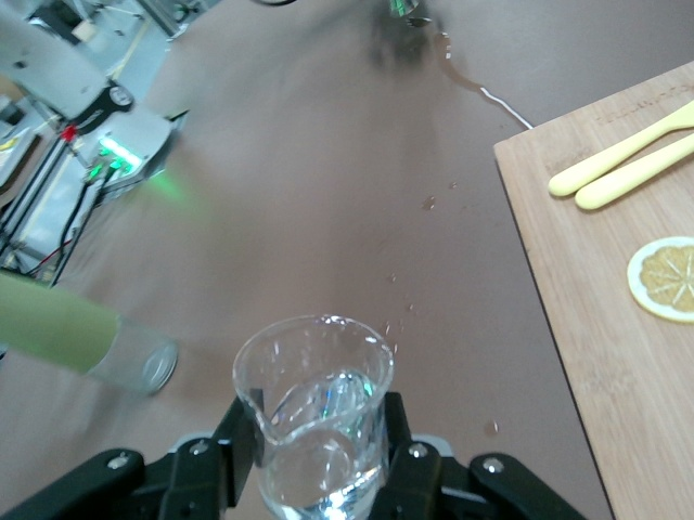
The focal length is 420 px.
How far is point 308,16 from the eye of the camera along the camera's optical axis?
0.85 meters

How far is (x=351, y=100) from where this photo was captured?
1.969 feet

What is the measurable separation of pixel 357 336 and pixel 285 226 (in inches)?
13.62

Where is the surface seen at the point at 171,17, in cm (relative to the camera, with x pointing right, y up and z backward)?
(-57.5, 79.0, -134.3)

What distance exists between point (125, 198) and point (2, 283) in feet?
1.73

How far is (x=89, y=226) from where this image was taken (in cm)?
88.6

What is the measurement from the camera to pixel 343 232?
0.47 meters

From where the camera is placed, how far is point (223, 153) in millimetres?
729

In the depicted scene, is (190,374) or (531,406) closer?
(531,406)

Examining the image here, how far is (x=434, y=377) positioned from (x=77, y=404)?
51.0 centimetres

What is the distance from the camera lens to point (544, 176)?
35.0 cm

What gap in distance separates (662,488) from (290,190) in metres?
0.47

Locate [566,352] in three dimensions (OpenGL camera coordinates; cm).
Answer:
(14.3, -6.0, -27.4)

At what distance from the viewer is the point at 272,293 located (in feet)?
1.57

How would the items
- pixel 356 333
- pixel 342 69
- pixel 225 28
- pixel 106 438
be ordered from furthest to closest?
pixel 225 28, pixel 342 69, pixel 106 438, pixel 356 333

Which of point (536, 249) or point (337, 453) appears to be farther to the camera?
point (536, 249)

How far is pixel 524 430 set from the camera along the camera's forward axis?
27.8 centimetres
